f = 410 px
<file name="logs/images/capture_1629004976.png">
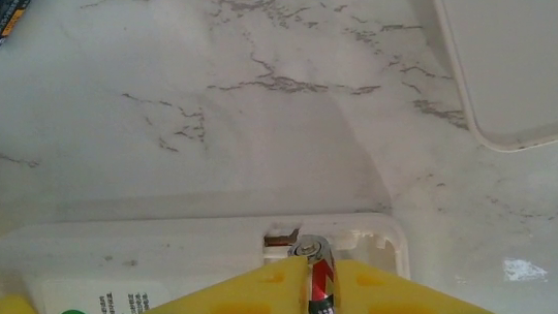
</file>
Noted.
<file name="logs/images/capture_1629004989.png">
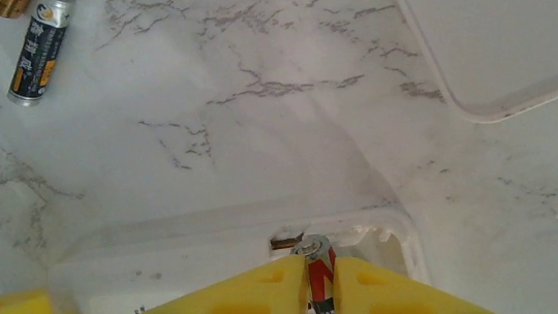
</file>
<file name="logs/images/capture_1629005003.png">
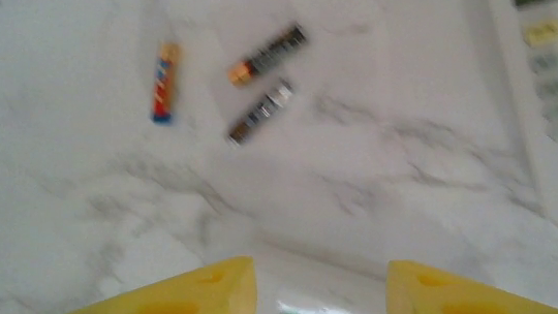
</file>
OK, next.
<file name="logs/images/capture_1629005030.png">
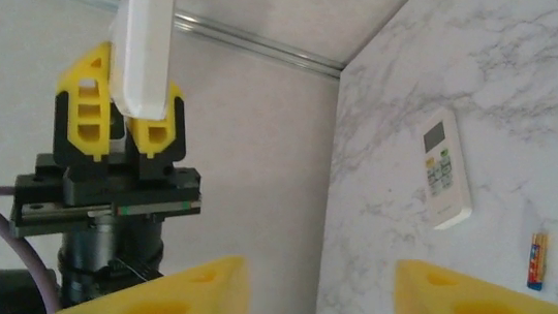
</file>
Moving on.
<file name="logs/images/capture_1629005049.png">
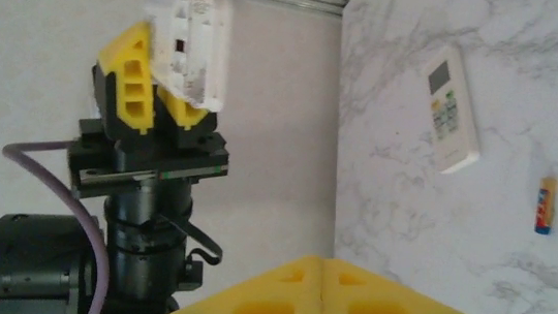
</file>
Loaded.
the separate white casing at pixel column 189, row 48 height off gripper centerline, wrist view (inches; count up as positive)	1.0
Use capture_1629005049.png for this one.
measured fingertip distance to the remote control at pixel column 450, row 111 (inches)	14.0
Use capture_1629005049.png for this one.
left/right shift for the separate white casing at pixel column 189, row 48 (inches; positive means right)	-2.4
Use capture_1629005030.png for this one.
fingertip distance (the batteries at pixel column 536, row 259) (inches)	11.2
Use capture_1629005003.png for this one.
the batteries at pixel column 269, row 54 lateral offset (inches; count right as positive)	-1.0
